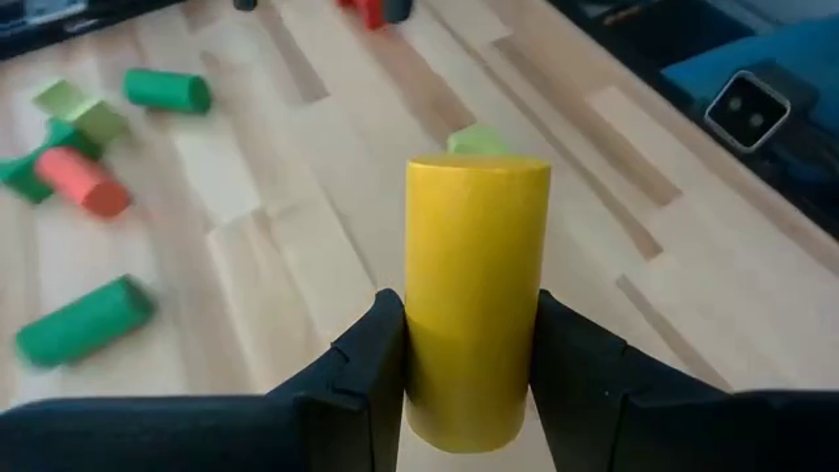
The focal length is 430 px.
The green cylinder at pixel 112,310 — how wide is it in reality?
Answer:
0.030 m
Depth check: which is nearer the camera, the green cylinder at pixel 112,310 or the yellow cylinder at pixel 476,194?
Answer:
The yellow cylinder
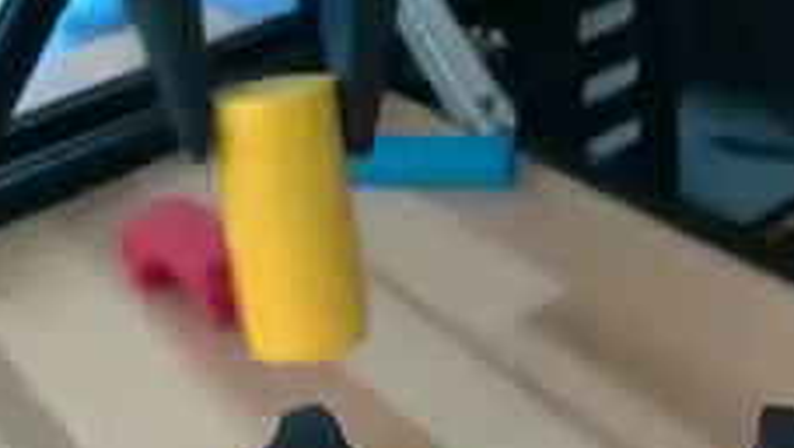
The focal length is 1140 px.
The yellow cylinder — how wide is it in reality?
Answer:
0.029 m
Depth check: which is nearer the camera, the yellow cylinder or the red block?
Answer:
The yellow cylinder
